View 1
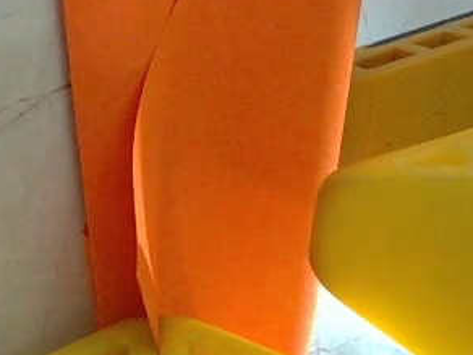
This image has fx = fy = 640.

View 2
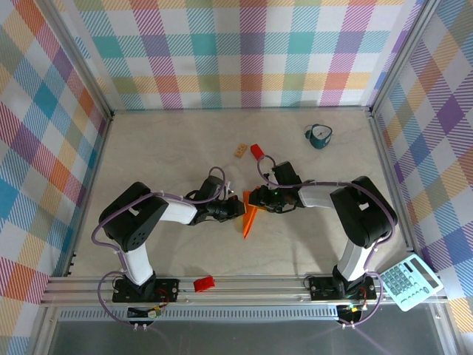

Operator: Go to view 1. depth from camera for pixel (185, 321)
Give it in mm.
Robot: 89 mm
